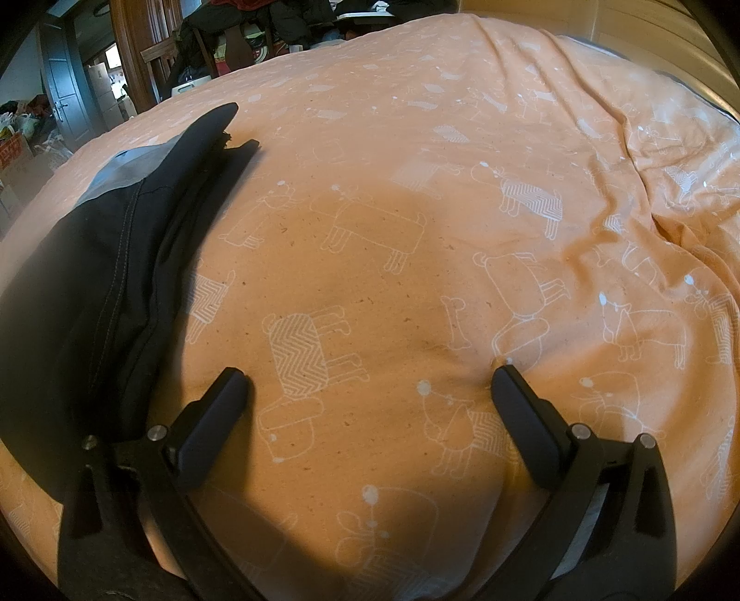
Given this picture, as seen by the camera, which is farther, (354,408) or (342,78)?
(342,78)

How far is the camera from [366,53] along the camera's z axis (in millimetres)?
431

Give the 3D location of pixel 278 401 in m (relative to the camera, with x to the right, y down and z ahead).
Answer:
(-0.030, 0.038, 0.091)

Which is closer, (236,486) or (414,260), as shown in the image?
(236,486)

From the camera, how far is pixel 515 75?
26.6 centimetres

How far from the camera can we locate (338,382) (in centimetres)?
9.4

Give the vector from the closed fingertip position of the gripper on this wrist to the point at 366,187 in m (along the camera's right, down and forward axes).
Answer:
(-0.001, -0.096, 0.020)

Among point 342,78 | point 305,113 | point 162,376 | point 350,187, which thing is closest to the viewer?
point 162,376

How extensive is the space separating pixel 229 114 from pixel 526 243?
21.6 centimetres

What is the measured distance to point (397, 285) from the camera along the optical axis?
0.113 m

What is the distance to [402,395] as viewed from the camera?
90 mm

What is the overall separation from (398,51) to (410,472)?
61.8 centimetres

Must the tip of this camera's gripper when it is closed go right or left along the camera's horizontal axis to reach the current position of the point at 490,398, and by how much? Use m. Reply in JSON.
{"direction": "right", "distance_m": 0.042}

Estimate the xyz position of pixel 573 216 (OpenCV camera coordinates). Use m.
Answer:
(0.121, -0.046, 0.128)

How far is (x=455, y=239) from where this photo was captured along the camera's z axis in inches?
4.76

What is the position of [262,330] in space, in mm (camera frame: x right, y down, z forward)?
(-41, 14, 107)

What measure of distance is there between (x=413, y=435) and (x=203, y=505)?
81mm

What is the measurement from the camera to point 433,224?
12.9cm

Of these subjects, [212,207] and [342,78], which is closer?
[212,207]

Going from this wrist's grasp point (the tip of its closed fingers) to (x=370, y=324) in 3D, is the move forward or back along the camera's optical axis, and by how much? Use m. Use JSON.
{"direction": "back", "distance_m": 0.024}

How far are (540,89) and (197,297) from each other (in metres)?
0.428

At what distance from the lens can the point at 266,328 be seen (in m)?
0.107

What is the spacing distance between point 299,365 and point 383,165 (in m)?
0.129

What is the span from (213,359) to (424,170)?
150 mm

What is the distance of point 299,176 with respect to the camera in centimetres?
16.5

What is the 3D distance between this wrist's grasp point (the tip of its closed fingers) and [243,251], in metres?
0.085

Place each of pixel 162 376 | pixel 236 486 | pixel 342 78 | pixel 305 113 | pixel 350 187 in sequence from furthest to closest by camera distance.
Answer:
pixel 342 78 > pixel 305 113 > pixel 350 187 > pixel 162 376 > pixel 236 486
